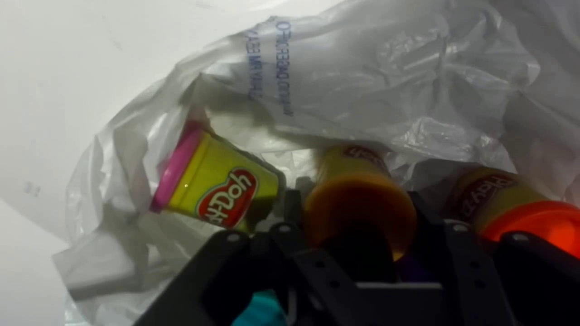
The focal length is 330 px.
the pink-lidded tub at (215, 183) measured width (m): 0.055
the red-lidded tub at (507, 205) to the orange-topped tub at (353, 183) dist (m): 0.076
